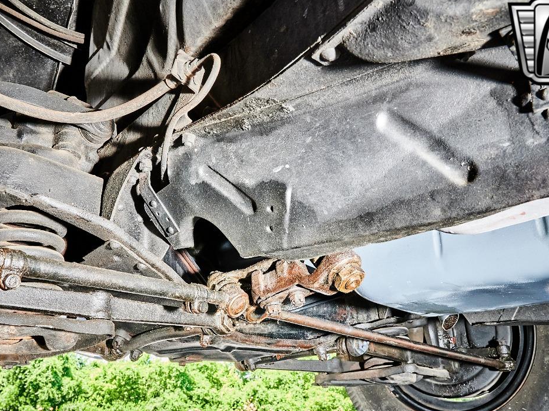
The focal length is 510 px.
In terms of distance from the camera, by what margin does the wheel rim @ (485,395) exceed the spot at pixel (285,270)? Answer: Roughly 574 millimeters
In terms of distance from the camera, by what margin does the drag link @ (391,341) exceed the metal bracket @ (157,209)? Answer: Roughly 291 millimeters
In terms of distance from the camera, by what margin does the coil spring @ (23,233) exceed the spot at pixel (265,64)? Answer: Roughly 169 millimeters
